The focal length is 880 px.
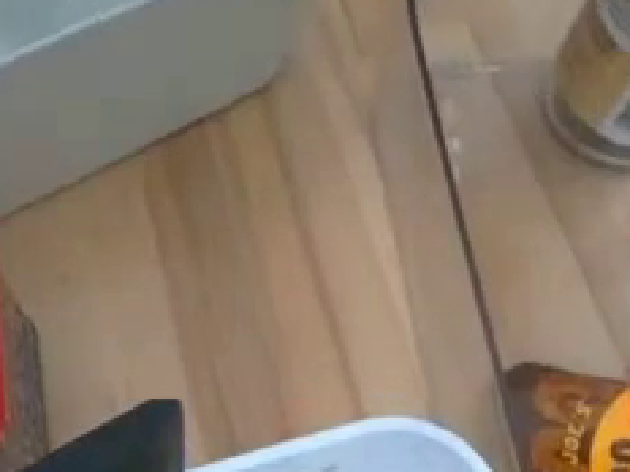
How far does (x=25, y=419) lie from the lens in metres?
0.228

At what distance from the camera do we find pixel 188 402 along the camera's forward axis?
0.277 meters

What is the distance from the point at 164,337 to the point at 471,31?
0.581ft

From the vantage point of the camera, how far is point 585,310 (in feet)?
1.006

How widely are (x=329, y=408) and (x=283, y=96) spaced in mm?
121

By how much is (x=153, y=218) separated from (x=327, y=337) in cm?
7.2

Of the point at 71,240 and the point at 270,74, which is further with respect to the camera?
the point at 270,74

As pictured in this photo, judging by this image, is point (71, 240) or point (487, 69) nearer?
point (71, 240)

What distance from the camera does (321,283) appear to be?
301mm

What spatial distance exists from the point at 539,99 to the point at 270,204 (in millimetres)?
118

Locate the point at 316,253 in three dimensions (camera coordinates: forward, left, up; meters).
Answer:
(0.305, -0.001, -0.006)

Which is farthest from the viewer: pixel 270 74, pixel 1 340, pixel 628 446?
pixel 270 74

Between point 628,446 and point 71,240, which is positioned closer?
point 628,446

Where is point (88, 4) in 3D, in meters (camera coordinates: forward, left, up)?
(0.340, 0.085, 0.087)

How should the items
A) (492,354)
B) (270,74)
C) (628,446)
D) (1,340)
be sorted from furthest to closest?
(270,74)
(492,354)
(628,446)
(1,340)

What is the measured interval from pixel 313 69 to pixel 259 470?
0.193 meters

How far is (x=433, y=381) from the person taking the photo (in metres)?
0.288

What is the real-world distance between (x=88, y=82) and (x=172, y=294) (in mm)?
74

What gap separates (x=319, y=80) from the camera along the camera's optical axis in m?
0.340

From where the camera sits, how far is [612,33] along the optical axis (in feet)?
0.936

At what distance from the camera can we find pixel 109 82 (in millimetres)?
266

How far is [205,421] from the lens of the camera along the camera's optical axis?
0.274 metres

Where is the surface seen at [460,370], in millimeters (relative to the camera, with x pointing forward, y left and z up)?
(291, -49, -45)
